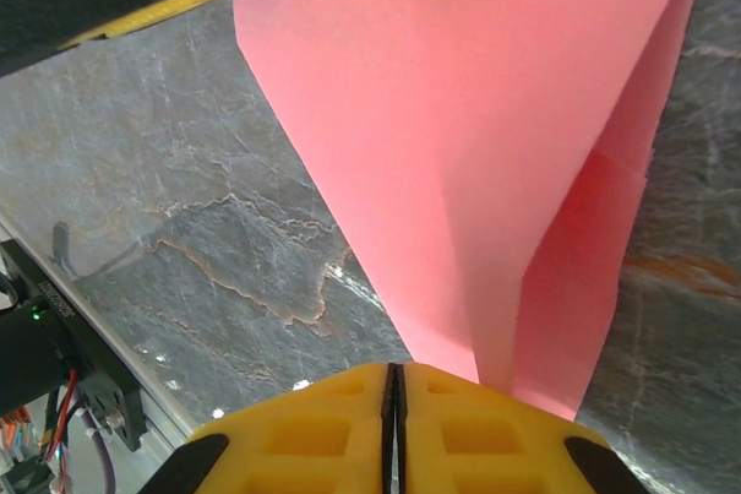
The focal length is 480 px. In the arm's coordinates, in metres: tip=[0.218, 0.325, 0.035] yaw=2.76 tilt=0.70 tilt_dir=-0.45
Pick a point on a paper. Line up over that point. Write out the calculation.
Paper: pixel (443, 63)
Going straight down, the gripper lands at: (452, 334)
Offset right in the image ≈ -0.005 m
Offset up in the image ≈ 0.058 m
Image right, in the arm's axes = (cos(yaw), sin(yaw)) = (cos(2.76), sin(2.76)) = (-0.928, 0.372)
Image up, in the arm's axes = (-sin(yaw), cos(yaw)) = (-0.372, -0.928)
Move = offset right · image right + offset up · image up = -0.005 · (-0.928, 0.372) + 0.058 · (-0.372, -0.928) = (-0.017, -0.056) m
New position = tip + move = (0.218, 0.325) + (-0.017, -0.056) = (0.201, 0.269) m
Distance to move = √((-0.017)² + (-0.056)²) = 0.059 m
Already lined up (within 0.02 m)? 0.059 ≥ 0.02, so no
